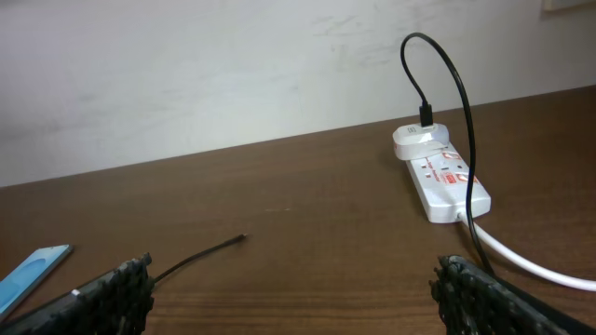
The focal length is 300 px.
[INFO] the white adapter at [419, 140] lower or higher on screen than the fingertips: higher
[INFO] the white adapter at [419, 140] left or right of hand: right
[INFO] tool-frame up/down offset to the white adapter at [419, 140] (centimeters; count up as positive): -6.2
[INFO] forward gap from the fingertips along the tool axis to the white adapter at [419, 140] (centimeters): 30.1
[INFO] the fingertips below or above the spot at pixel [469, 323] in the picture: above
